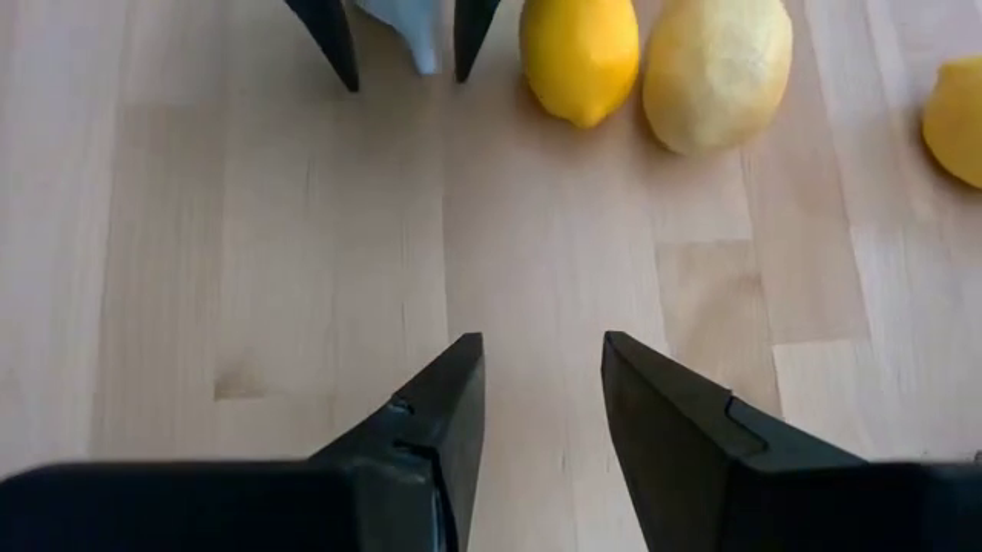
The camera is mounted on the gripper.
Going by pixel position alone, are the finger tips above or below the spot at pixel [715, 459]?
The finger tips appear above the spot at pixel [715, 459] in the camera image.
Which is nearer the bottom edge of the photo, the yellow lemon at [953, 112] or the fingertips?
The fingertips are closer to the bottom edge than the yellow lemon at [953, 112].
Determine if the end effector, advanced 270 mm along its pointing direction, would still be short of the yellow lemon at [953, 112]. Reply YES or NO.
NO
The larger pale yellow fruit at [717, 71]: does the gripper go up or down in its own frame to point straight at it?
Go up.
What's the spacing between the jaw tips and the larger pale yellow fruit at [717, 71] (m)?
It measures 0.146 m.
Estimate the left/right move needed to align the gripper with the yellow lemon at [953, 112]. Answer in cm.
Estimate: 19.8 cm right.
